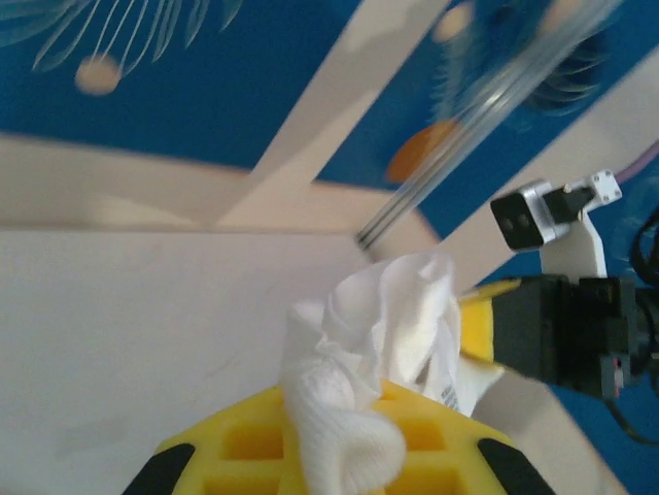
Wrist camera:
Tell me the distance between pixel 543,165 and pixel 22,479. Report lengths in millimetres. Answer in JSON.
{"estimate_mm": 798}

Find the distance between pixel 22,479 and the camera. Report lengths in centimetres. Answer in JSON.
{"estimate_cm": 32.4}

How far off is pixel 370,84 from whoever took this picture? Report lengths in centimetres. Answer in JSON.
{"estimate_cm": 55.8}

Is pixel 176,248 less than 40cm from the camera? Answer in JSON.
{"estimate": false}

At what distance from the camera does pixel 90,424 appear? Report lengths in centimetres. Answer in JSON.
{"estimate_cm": 37.5}

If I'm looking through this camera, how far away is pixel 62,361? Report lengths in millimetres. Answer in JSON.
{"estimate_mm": 395}

